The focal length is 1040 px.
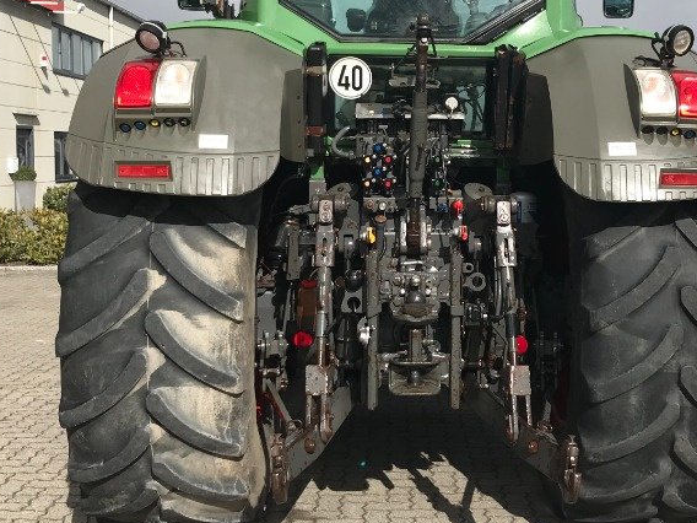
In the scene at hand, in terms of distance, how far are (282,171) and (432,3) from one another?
98 cm

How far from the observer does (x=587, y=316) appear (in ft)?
11.9

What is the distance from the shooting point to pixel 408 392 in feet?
12.5

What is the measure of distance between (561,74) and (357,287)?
1092mm

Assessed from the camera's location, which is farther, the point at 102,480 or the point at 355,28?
the point at 355,28

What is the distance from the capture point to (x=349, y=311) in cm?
388

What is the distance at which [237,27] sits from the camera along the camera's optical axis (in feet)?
13.1

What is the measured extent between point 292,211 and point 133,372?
34.5 inches

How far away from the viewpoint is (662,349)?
358 centimetres

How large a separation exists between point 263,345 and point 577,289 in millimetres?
1198

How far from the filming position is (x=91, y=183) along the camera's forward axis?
3.66m

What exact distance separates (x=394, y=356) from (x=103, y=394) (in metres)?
1.01

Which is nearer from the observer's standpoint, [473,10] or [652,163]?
[652,163]

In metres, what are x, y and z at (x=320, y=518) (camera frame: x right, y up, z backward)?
(-0.11, -1.05, -4.36)

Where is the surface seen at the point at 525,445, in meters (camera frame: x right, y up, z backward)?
(0.64, -0.66, -3.75)

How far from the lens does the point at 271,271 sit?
4186 millimetres

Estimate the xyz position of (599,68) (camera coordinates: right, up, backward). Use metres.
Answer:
(0.90, 0.69, -3.65)

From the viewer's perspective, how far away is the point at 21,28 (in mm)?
24198

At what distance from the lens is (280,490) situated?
3.68 metres

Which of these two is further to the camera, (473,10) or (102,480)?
(473,10)

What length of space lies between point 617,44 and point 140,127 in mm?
1753
